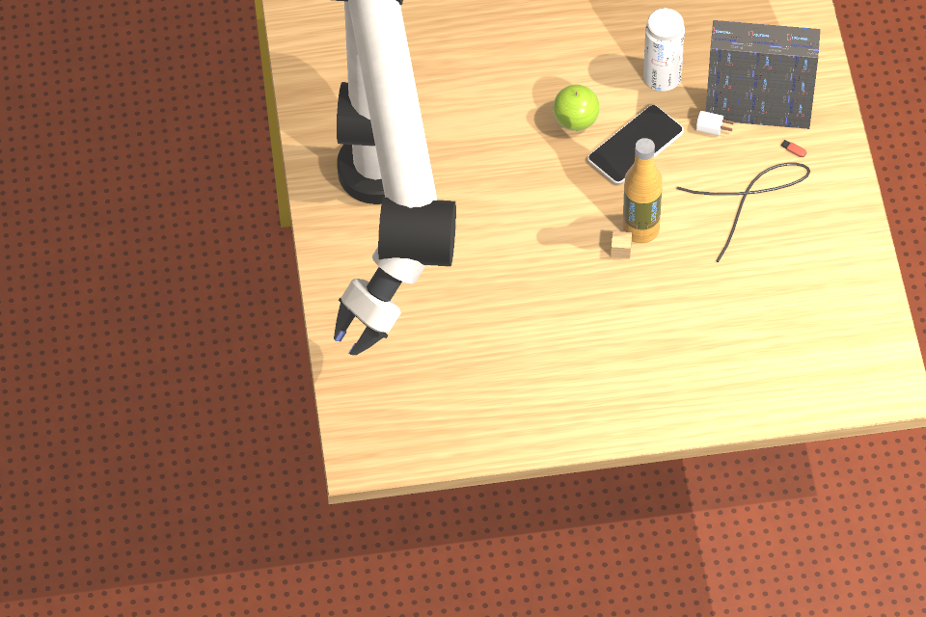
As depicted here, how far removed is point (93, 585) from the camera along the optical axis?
6.017m

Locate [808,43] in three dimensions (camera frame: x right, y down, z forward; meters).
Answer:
(0.554, -0.424, 5.336)

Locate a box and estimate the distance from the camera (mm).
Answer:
(762,73), 5375 mm

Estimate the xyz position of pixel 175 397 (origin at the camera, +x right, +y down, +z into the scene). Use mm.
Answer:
(-538, 167, 6224)

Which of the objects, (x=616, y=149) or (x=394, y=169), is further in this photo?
(x=616, y=149)

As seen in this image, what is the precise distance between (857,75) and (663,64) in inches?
47.87

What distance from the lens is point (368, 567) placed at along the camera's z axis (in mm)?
6026

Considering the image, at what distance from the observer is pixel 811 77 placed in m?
5.368

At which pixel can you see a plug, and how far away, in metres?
(712, 123), 5.461 metres

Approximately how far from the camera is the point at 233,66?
6.631 meters

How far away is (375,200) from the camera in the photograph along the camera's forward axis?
17.750ft

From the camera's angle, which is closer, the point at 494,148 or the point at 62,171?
the point at 494,148

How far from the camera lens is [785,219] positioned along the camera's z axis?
5395mm

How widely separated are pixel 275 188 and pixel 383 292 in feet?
4.785

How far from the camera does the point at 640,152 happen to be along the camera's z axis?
5.189 m

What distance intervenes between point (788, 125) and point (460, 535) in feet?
3.483

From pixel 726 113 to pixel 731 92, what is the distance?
0.198ft

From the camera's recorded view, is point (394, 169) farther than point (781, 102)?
No

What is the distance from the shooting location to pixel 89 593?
6008 mm
